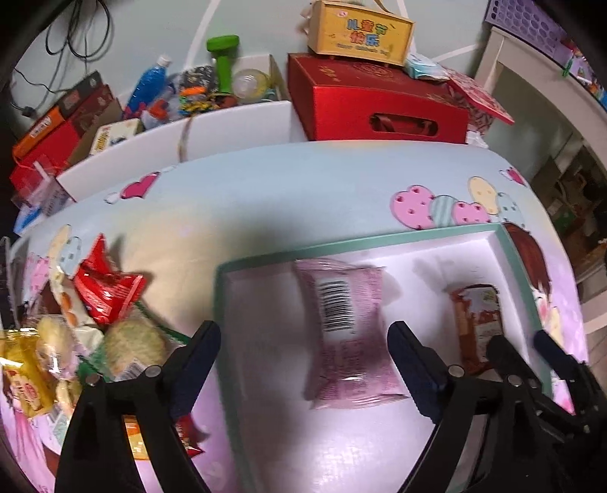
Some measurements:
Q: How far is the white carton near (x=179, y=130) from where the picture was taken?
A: 23.9 centimetres
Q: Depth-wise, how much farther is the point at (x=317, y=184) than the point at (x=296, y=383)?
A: 8.3 centimetres
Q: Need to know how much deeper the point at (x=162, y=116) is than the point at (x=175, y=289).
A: 14.0 centimetres
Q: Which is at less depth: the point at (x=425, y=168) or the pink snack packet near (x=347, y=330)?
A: the pink snack packet near (x=347, y=330)
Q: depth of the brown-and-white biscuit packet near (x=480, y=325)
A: 14.3 centimetres
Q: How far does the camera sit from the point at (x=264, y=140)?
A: 28.8 centimetres
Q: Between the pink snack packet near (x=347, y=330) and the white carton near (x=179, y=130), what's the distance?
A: 30.2 centimetres
